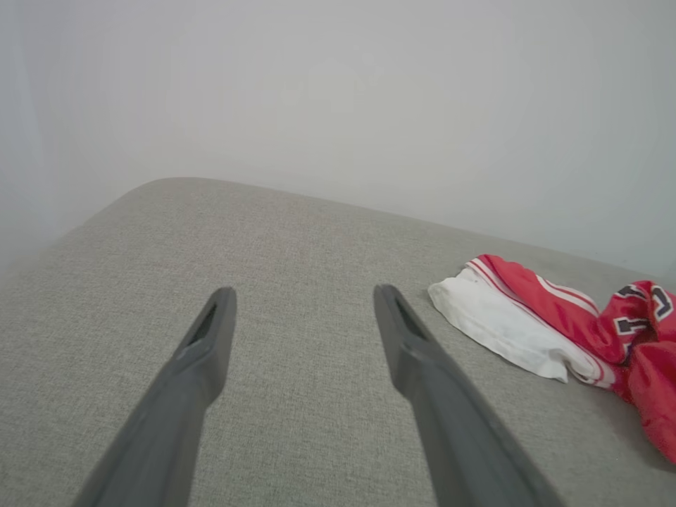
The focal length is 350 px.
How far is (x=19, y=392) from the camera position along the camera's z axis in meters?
0.200

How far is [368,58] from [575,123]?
1.208 feet

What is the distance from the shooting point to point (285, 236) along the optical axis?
372 mm

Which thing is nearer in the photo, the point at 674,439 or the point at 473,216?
the point at 674,439

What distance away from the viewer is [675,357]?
24.2 cm

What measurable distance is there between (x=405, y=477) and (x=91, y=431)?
0.611 feet

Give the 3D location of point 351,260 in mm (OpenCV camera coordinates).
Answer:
(12, 7, 353)

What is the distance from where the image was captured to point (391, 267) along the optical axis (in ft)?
1.158

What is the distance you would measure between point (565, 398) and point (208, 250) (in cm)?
32.1

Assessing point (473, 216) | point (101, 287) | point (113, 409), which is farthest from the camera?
point (473, 216)

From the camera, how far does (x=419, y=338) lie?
0.083 metres

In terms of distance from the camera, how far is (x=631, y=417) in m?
0.260

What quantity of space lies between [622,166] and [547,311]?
0.504 m

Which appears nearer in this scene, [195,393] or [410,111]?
[195,393]

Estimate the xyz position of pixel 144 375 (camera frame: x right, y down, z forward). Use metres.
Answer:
(-0.130, 0.083, 0.222)

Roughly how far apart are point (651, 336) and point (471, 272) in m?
0.140

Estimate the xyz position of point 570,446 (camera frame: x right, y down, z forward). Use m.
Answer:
(0.151, 0.126, 0.235)

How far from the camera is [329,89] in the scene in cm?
53.8

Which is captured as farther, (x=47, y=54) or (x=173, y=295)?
(x=47, y=54)

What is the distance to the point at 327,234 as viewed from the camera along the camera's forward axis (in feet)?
1.284

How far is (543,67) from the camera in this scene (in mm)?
542

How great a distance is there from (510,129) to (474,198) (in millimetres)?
132

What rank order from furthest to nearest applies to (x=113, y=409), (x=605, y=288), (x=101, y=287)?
(x=605, y=288)
(x=101, y=287)
(x=113, y=409)
